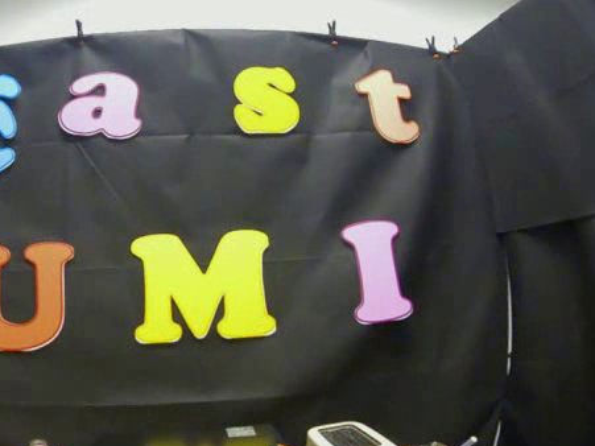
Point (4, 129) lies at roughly 33.3 inches from the camera.
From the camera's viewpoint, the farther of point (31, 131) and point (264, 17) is point (264, 17).
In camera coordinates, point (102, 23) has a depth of 41.5 inches.
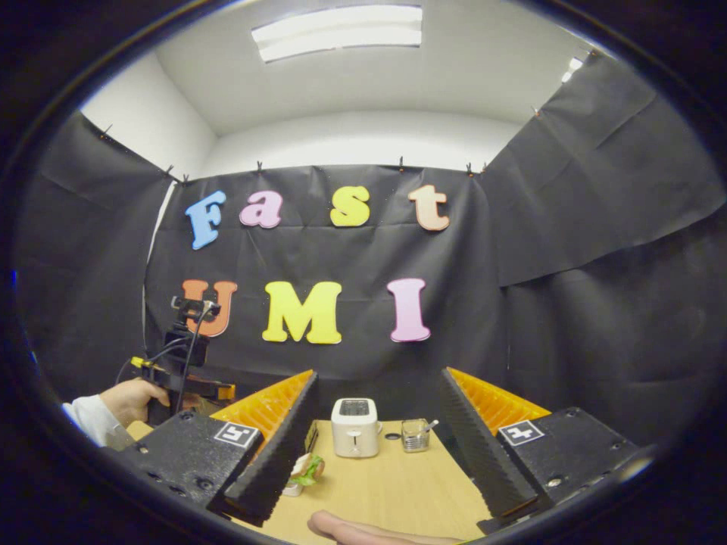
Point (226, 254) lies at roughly 42.2 inches from the camera.
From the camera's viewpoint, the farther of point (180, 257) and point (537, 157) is point (180, 257).
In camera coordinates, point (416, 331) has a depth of 37.3 inches.
